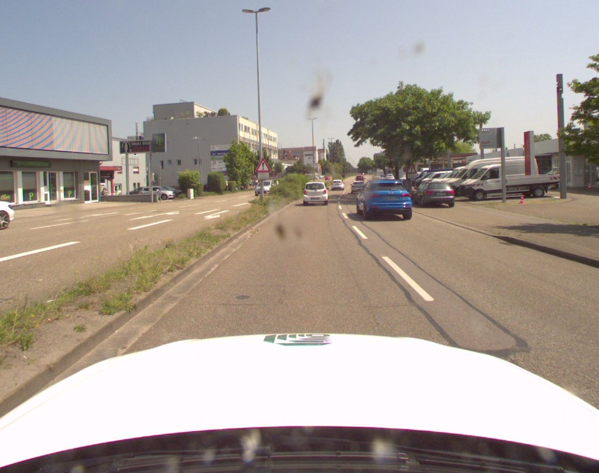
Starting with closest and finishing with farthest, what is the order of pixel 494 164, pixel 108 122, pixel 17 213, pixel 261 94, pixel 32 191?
pixel 17 213, pixel 261 94, pixel 494 164, pixel 32 191, pixel 108 122

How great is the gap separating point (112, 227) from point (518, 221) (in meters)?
14.4

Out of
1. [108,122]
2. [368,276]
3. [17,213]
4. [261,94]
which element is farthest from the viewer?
[108,122]

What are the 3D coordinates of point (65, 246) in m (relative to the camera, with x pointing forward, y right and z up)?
(9.66, -5.57, -0.22)

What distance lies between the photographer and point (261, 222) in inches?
632

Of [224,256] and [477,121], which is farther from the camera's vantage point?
[477,121]

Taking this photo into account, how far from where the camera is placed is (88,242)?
10.3m

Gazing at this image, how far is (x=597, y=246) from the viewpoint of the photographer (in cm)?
854

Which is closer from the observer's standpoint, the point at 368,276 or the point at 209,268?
the point at 368,276

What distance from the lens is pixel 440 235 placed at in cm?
1152

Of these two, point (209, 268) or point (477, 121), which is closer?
point (209, 268)

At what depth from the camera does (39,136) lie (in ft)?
92.5

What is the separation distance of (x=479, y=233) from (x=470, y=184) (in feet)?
53.9

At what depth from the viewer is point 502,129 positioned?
2348cm

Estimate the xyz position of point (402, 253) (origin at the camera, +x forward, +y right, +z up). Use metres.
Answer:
(8.70, 2.17, -0.33)

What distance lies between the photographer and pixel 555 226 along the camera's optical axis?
42.4ft

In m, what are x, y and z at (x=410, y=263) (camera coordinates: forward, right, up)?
(7.73, 2.05, -0.46)

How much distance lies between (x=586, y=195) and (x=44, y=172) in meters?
37.9

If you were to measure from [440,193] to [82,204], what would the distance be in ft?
93.1

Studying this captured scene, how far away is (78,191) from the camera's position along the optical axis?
33914 mm

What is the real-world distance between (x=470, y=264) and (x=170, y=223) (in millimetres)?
10709

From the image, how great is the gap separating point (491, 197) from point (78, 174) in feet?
108

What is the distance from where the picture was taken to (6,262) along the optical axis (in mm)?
7858
